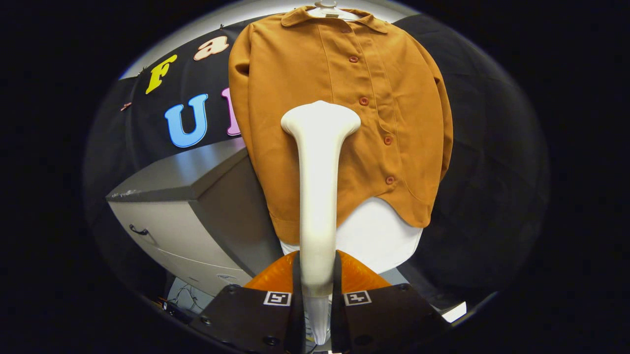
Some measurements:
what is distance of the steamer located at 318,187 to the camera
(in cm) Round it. roughly 13 centimetres
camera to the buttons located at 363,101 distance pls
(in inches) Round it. roughly 9 inches
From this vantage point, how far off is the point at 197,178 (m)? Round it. roughly 0.12 metres
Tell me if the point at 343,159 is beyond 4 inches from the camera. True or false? true
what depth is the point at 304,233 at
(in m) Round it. roughly 0.12 metres
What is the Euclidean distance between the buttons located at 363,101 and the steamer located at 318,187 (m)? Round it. roughly 0.19 metres
